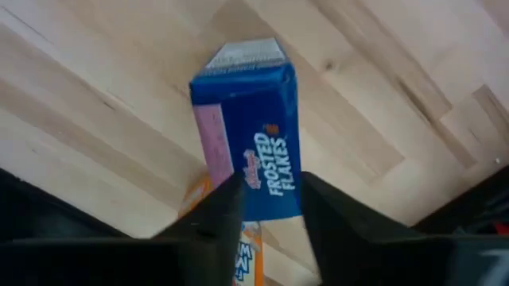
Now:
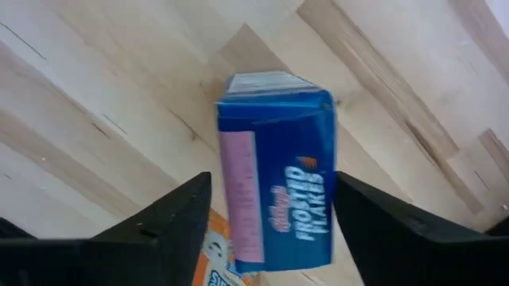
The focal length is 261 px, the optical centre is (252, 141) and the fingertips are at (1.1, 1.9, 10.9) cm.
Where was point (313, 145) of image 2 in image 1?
[276, 113]
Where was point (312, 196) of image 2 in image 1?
[278, 158]
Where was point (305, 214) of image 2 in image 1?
[274, 173]
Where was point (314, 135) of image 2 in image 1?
[276, 105]
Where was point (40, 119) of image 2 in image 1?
[54, 98]
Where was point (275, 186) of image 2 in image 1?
[247, 150]
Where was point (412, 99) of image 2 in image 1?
[405, 58]
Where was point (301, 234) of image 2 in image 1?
[271, 190]
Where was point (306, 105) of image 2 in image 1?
[268, 79]
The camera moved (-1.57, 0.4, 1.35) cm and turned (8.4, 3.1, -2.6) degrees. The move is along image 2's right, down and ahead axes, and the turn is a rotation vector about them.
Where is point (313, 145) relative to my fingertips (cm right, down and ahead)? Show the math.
In image 1: (276, 113)
Lens distortion: small
Without the rotation = (276, 113) rotated by (-8.4, -3.1, 2.6) degrees = (262, 152)
Disparity in x = 262 − 313 = -51 px
Pixels from centre = 262 − 252 = 10 px
Depth = (focal length × move right − pixels from centre × move ahead) ÷ disparity = (261 × (-1.57) − 10 × 1.35) ÷ (-51) = (-409.77 − 13.5) ÷ (-51) = -423.27 ÷ (-51) = 8.3 cm
Right of the camera = (x − centre x) × depth ÷ focal length = (313 − 252) × 8.3 ÷ 261 = 1.9 cm
Down from the camera = (y − centre y) × depth ÷ focal length = (145 − 141) × 8.3 ÷ 261 = 0.1 cm
Offset = (right, down, depth) − fingertips = (1.9, 0.1, 8.3) − (1.1, 1.9, 10.9) = (0.8, -1.8, -2.6) cm
Would closing now pinch that exact spot? no
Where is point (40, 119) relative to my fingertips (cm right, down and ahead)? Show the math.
In image 1: (54, 98)
Lens distortion: small
Without the rotation = (54, 98) rotated by (-8.4, -3.1, 2.6) degrees = (36, 126)
Disparity in y = 126 − 119 = 7 px, too small to triangulate
Depth by eye ≈ 21.5 cm
Right of the camera ≈ -17.7 cm
Down from the camera ≈ -1.8 cm
Offset = (right, down, depth) − fingertips = (-17.7, -1.8, 21.5) − (1.1, 1.9, 10.9) = (-18.8, -3.7, 10.6) cm
Would closing now pinch that exact spot? no
